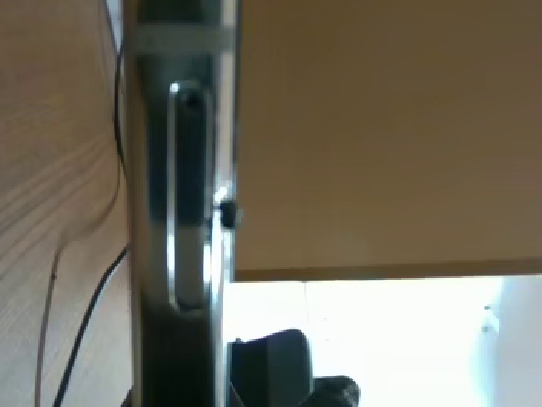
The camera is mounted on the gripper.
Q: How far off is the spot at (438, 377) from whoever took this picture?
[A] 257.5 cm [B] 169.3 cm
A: A
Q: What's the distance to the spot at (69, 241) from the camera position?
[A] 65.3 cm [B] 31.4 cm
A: B
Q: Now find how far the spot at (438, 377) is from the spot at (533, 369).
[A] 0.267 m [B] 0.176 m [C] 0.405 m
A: C
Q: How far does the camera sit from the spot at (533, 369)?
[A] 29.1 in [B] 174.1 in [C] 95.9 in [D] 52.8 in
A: C
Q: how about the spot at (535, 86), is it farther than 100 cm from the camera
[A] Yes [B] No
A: B
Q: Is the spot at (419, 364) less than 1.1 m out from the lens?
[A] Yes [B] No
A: B
